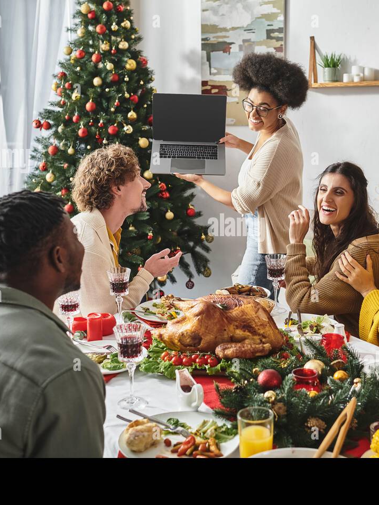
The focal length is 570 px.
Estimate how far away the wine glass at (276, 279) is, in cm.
223.0
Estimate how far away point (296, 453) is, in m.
1.15
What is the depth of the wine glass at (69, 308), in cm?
191.6
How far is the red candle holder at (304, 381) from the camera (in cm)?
144.4
